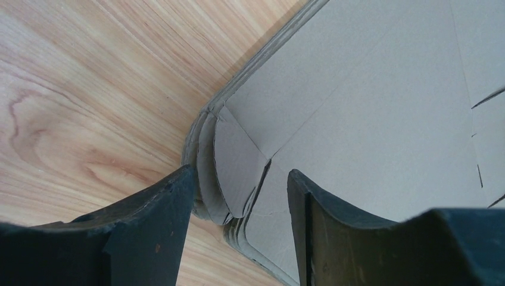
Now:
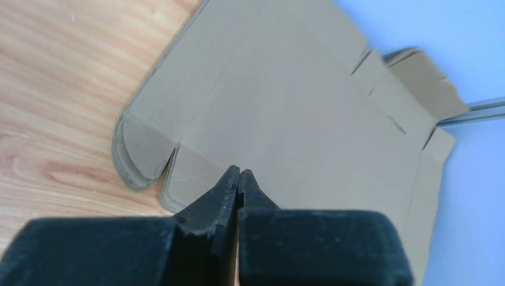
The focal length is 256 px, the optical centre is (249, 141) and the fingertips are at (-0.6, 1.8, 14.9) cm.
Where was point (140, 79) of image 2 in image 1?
[247, 49]
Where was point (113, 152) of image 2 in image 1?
[186, 155]
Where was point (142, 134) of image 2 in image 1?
[237, 147]
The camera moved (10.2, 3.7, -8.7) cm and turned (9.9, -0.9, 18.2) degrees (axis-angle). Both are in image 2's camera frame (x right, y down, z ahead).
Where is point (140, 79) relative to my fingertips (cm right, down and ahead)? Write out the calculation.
Match in image 1: (247, 49)
Lens distortion: small
Without the rotation = (247, 49) rotated by (-9.9, 0.9, -18.2) degrees = (230, 100)
Parallax in x = 230 - 140 = 90 px
Pixels from centre = 230 - 249 = -19 px
Depth = (focal length · move right - pixels from centre · move ahead) / parallax = (256 · 10.2 - (-19) · (-8.7)) / 90 = (2611.2 - 165.3) / 90 = 2445.9 / 90 = 27.2 cm
Right of the camera ≈ -11.7 cm
Down from the camera ≈ -6.6 cm
From the fingertips = (right, down, depth) - fingertips = (-11.7, -6.6, 27.2) - (-0.6, 1.8, 14.9) = (-11.1, -8.4, 12.3) cm
If I closed now, would that point be between the fingertips? no
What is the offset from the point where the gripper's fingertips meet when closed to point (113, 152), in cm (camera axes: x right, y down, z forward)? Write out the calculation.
Match in image 1: (186, 155)
Lens distortion: small
Without the rotation = (186, 155) rotated by (-9.9, 0.9, -18.2) degrees = (203, 219)
Parallax in x = 203 - 113 = 90 px
Pixels from centre = 203 - 249 = -46 px
Depth = (focal length · move right - pixels from centre · move ahead) / parallax = (256 · 10.2 - (-46) · (-8.7)) / 90 = (2611.2 - 400.2) / 90 = 2211 / 90 = 24.6 cm
Right of the camera = (x - centre x) · depth / focal length = (113 - 249) · 24.6 / 256 = -13.1 cm
Down from the camera = (y - centre y) · depth / focal length = (152 - 141) · 24.6 / 256 = 1.1 cm
From the fingertips = (right, down, depth) - fingertips = (-13.1, 1.1, 24.6) - (-0.6, 1.8, 14.9) = (-12.5, -0.7, 9.7) cm
If I closed now, would that point be between the fingertips? no
